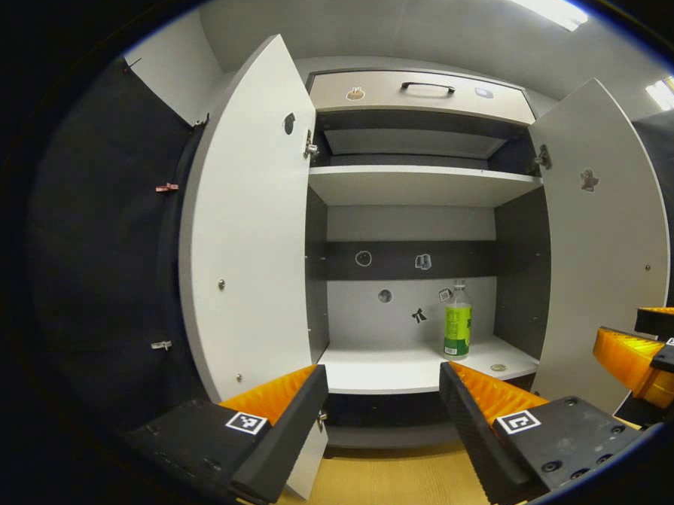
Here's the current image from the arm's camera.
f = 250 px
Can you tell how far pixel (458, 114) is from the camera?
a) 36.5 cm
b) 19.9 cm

a)

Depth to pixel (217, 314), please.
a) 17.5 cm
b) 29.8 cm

a)

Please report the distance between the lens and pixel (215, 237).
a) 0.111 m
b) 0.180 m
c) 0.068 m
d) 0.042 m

b)

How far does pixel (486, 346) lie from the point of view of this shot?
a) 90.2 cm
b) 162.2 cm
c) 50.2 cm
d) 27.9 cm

c)

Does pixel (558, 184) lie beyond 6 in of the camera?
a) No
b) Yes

b)

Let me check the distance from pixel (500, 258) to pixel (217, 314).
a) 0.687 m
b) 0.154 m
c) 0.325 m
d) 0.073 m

a)

